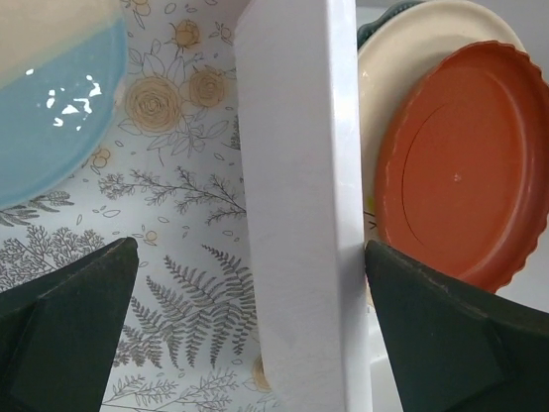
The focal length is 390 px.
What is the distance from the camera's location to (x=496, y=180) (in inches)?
11.60

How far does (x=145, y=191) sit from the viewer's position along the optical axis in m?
0.27

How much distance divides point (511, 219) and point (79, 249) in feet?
1.05

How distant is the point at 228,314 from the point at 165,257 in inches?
2.79

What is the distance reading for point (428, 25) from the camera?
239 millimetres

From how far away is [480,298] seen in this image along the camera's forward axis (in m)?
0.09

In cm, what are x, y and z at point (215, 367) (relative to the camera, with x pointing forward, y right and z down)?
(31.2, -4.8, 13.1)

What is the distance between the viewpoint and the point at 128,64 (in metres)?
0.26

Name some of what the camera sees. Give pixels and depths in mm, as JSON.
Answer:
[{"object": "light blue plate", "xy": [25, 139], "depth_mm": 230}]

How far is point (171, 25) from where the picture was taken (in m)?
0.27

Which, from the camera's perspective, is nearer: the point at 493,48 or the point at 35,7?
the point at 35,7

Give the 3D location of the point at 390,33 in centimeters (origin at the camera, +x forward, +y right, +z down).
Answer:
(22.5, 6.7, -9.9)

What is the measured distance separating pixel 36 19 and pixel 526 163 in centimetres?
35.7

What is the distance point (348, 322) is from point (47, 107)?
21.8 centimetres

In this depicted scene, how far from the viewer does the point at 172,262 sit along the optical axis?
0.938ft

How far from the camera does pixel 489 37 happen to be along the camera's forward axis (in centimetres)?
26.6

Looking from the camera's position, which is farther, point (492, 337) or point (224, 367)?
point (224, 367)

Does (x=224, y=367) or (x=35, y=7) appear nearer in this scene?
(x=35, y=7)
